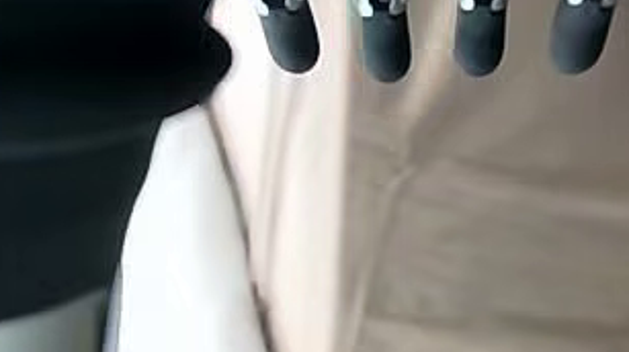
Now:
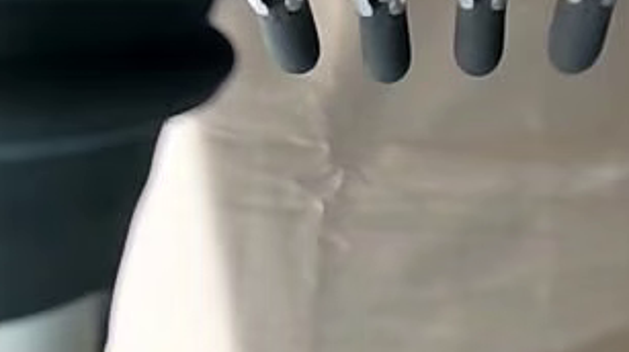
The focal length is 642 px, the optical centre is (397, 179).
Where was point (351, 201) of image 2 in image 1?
[412, 186]
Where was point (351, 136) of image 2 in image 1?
[419, 147]
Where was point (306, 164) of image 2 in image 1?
[391, 161]
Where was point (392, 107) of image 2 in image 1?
[448, 135]
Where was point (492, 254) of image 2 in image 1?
[501, 238]
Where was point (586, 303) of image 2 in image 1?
[572, 292]
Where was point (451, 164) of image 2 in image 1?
[482, 176]
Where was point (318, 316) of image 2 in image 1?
[380, 241]
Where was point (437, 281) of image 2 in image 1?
[458, 243]
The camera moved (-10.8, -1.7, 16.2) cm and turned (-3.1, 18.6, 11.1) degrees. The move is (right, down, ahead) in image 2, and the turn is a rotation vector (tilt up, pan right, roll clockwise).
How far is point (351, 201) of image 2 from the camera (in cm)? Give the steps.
Same point in image 1: (412, 186)
Lens distortion: small
With the camera's turn undone = (412, 186) rotated by (3.1, -18.6, -11.1) degrees = (196, 168)
Parallax in x = 196 - 351 = -155 px
Pixels from centre = 196 - 397 = -201 px
Depth = (focal length × move right - pixels from centre × move ahead) / parallax = (642 × (-10.8) - (-201) × 16.2) / (-155) = (-6933.6 - (-3256.2)) / (-155) = -3677.4 / (-155) = 23.7 cm
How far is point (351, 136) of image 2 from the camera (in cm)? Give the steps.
Same point in image 1: (419, 147)
Lens distortion: small
With the camera's turn undone = (419, 147) rotated by (3.1, -18.6, -11.1) degrees = (195, 127)
Parallax in x = 195 - 351 = -156 px
Pixels from centre = 195 - 397 = -202 px
Depth = (focal length × move right - pixels from centre × move ahead) / parallax = (642 × (-10.8) - (-202) × 16.2) / (-156) = (-6933.6 - (-3272.4)) / (-156) = -3661.2 / (-156) = 23.5 cm
